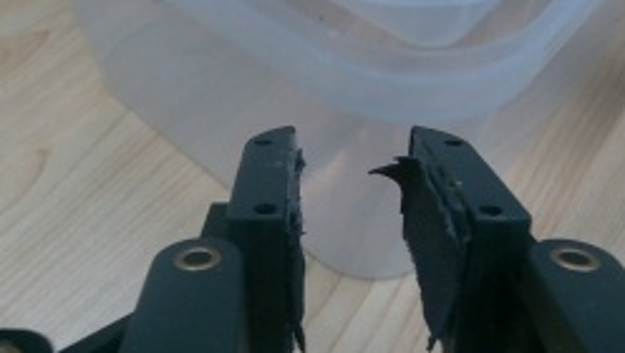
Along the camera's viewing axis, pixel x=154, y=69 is 19.8 cm out.
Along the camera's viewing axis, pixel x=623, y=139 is 22.9 cm out.
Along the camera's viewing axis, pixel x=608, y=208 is 20.9 cm out.
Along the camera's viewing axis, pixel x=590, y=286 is 7.0 cm out.
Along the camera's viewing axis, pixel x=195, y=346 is 6.1 cm out.
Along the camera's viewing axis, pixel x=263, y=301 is 8.3 cm out.
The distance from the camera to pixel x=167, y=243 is 19.9 cm.
